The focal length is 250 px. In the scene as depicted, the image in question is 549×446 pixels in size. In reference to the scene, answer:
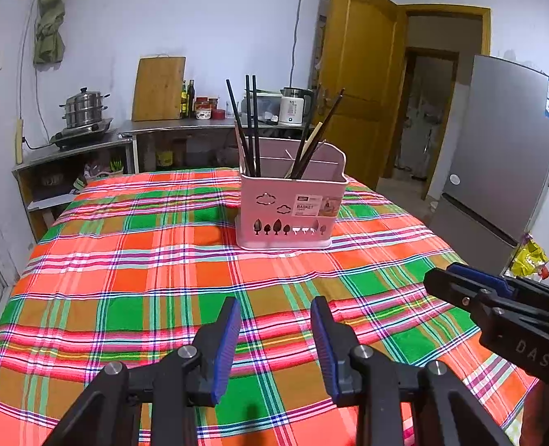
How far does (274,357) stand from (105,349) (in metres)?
0.171

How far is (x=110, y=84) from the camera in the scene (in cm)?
120.3

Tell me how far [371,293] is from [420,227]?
26.3 centimetres

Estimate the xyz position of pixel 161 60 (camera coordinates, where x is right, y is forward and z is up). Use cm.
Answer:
(-73.1, 126.1, 106.7)

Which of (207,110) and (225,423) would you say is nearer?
(225,423)

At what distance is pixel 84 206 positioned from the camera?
407 millimetres

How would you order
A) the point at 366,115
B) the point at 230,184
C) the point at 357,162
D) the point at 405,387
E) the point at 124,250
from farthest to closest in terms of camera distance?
the point at 357,162 > the point at 366,115 > the point at 230,184 > the point at 124,250 > the point at 405,387

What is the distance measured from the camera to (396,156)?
3.308m

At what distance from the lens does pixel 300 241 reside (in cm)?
37.5

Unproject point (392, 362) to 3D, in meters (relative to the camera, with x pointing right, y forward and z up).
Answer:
(0.038, 0.066, -0.045)

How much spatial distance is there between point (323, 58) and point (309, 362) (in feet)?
5.685

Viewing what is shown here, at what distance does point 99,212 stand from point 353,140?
1818mm

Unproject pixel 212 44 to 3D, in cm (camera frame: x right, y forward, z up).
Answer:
(-42.5, 137.3, 123.1)

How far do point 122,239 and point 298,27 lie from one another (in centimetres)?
198.6

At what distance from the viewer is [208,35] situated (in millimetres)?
1325

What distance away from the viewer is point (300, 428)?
15.3 cm

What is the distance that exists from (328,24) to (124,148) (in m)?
1.484

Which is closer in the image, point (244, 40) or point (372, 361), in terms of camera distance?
point (372, 361)

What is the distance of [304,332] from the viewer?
244 millimetres

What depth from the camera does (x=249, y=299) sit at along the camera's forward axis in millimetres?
276

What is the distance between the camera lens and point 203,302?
263mm

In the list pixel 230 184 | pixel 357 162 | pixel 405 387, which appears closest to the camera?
pixel 405 387
